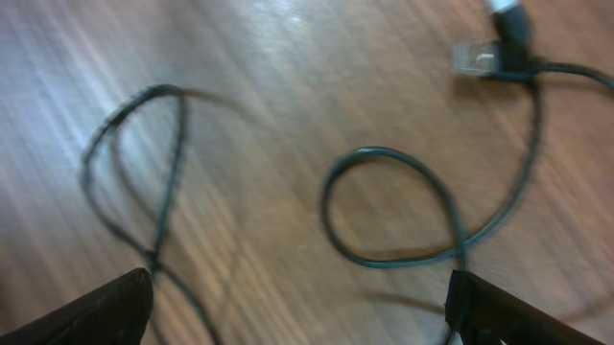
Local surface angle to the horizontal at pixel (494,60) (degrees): 12°
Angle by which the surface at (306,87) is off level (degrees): 0°
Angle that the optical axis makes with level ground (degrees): 84°
